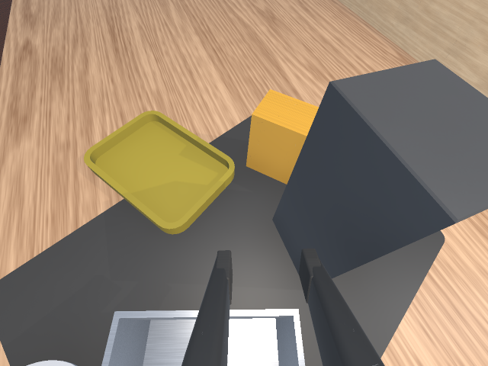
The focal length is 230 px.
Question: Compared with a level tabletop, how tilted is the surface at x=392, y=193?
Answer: About 90°.

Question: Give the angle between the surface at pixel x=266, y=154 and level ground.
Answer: About 90°.

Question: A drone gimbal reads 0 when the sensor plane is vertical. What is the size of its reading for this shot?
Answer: About 58°.

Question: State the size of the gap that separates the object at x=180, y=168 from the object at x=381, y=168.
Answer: About 6.3 cm.

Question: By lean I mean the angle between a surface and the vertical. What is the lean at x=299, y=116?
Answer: About 90°.

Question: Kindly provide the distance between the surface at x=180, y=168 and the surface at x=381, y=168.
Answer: About 22.0 cm.

